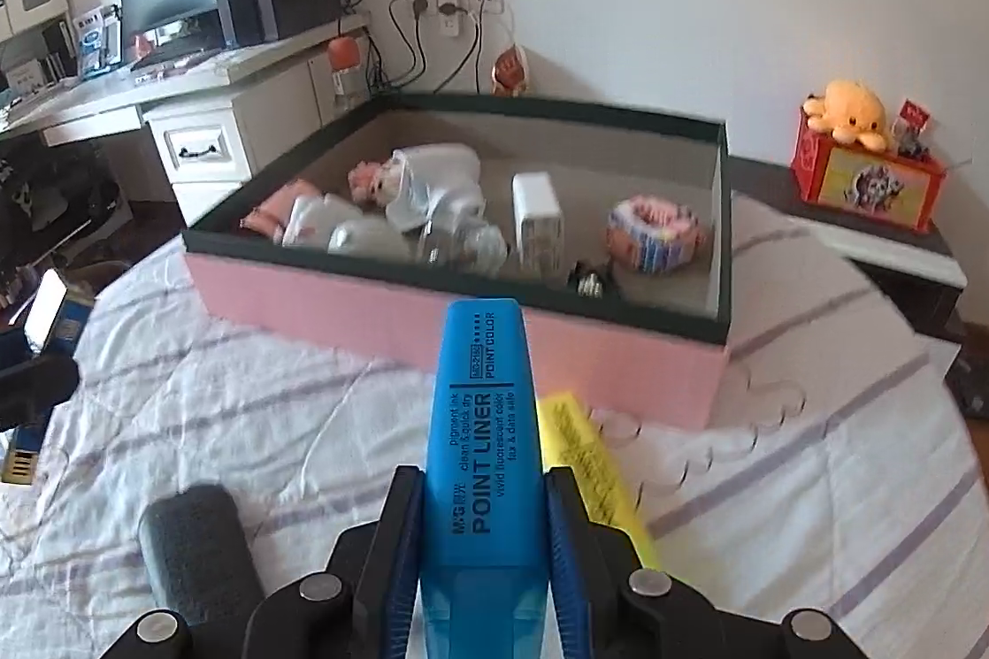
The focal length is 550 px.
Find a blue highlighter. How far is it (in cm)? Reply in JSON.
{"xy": [487, 518], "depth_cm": 10.3}
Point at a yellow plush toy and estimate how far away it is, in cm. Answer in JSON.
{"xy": [851, 111], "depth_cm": 83.5}
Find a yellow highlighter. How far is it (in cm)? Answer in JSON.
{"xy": [571, 443], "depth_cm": 20.6}
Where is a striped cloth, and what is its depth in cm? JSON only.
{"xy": [831, 483], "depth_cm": 18.8}
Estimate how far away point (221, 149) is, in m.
1.00
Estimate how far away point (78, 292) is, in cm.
14.7
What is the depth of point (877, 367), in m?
0.23
